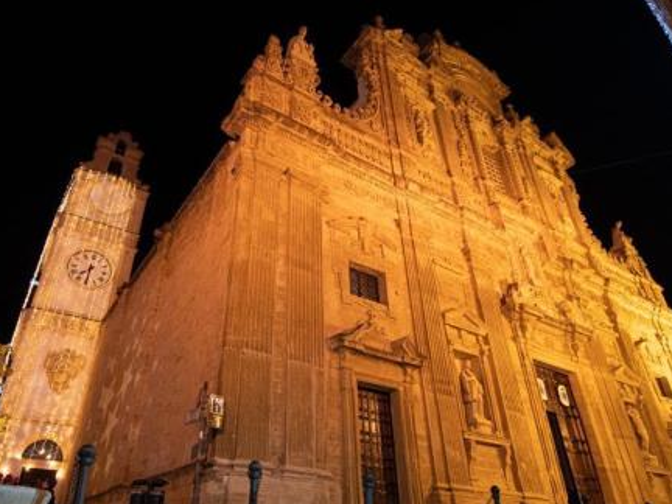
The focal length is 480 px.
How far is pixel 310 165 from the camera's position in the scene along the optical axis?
12.8m

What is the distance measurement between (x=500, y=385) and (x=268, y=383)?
6.83 m

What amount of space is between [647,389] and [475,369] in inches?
364

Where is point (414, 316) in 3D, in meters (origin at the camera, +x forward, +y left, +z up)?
(12.40, -1.96, -1.64)

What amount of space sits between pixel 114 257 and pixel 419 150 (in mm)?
18074

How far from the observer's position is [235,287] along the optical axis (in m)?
9.46

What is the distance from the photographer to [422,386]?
11.3 meters

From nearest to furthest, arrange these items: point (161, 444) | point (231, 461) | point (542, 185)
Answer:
1. point (231, 461)
2. point (161, 444)
3. point (542, 185)

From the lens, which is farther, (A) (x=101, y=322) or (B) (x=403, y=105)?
(A) (x=101, y=322)

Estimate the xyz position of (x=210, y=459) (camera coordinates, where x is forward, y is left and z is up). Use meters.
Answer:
(7.50, 2.04, -3.35)

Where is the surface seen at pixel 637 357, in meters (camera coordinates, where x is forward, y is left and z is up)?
(19.20, -11.23, -3.95)

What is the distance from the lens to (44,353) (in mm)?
20957

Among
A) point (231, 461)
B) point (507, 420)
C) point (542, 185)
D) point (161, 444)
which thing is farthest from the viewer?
point (542, 185)

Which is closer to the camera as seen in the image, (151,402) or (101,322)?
(151,402)

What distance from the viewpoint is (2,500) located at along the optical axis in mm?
3100

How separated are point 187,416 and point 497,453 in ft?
24.0

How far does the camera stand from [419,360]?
37.5ft

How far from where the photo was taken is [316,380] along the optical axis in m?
9.54

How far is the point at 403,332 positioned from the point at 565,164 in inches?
670

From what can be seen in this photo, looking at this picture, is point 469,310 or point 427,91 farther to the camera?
point 427,91

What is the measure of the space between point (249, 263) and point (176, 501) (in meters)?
4.58

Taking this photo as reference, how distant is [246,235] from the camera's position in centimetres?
1028

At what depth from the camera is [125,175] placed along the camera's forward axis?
30071 mm
